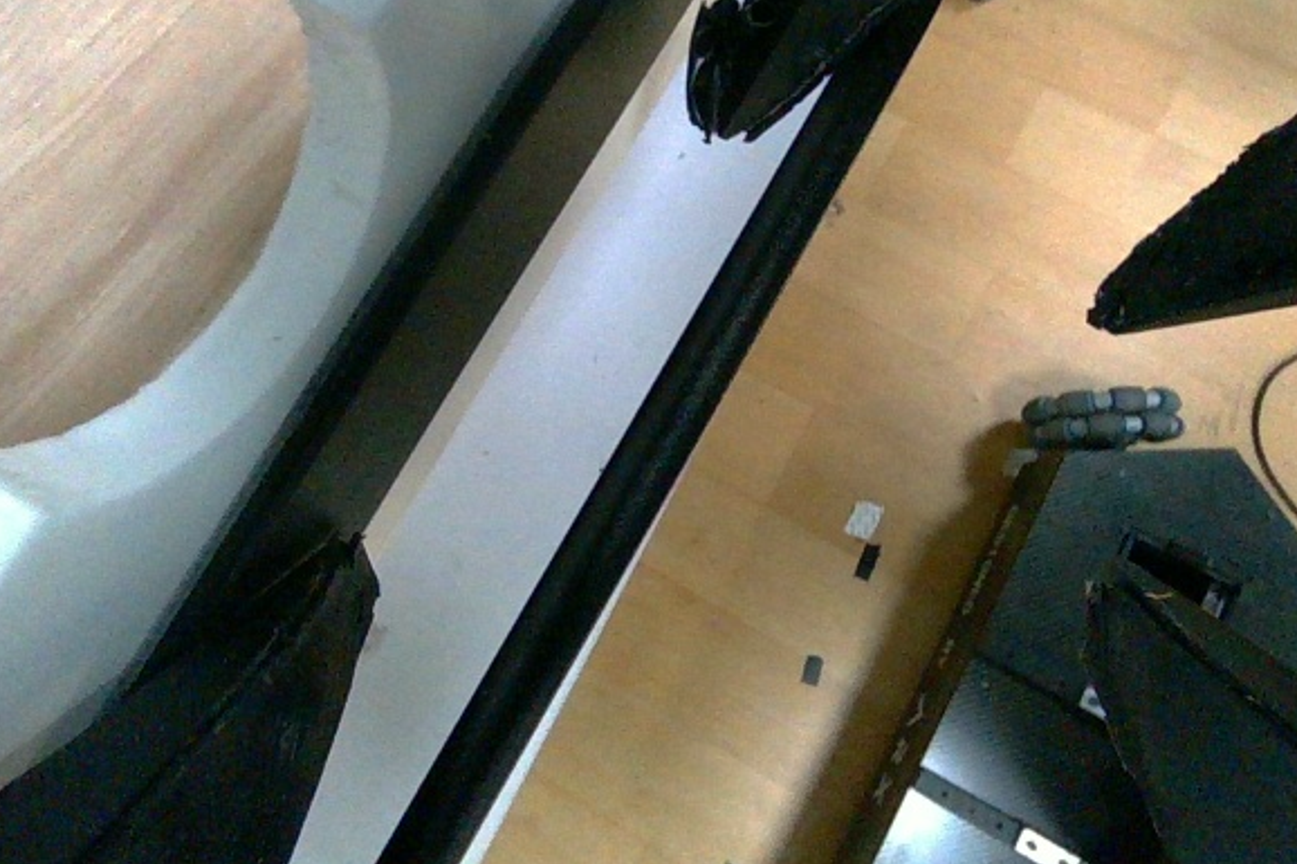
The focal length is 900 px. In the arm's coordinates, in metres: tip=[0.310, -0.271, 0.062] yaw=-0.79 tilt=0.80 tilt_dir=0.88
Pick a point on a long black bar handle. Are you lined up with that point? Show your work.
Long black bar handle: at (656, 458)
Spot straight below the gripper: (713, 603)
Error right in the image ≈ -0.006 m
Error up in the image ≈ 0.009 m
Image right, in the arm's axes = (cos(yaw), sin(yaw)) = (cos(-0.79), sin(-0.79)) = (0.704, -0.710)
Image up, in the arm's axes = (-sin(yaw), cos(yaw)) = (0.710, 0.704)
Move = error right × image right + error up × image up = -0.006 × (0.704, -0.710) + 0.009 × (0.710, 0.704) = (0.002, 0.011) m
Target = tip + move = (0.310, -0.271) + (0.002, 0.011) = (0.312, -0.260) m
Length of the move = √(0.002² + 0.011²) = 0.011 m
Lined up (within 0.02 m)? 0.011 < 0.02, so yes
